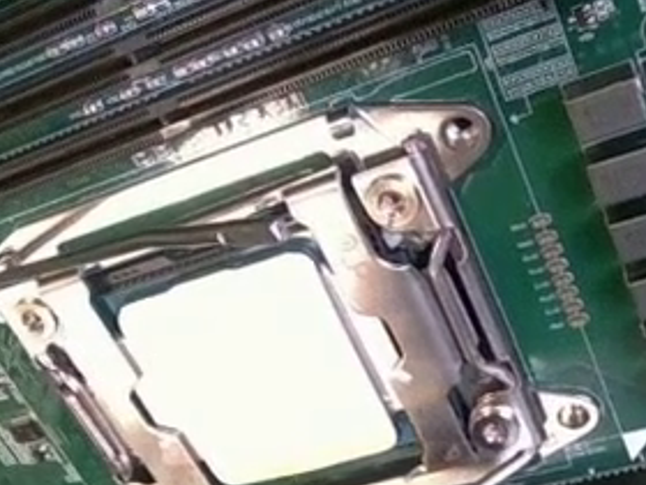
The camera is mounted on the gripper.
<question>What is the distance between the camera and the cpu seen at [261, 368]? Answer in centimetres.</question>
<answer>15.6 centimetres</answer>
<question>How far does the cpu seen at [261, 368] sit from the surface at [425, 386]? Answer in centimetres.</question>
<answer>2.8 centimetres</answer>
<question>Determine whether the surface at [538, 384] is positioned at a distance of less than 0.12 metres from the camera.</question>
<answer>nope</answer>
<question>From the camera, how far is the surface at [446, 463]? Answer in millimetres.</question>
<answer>161 millimetres</answer>
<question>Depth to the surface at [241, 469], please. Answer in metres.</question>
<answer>0.169 metres</answer>
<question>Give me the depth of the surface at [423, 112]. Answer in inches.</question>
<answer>5.4 inches</answer>
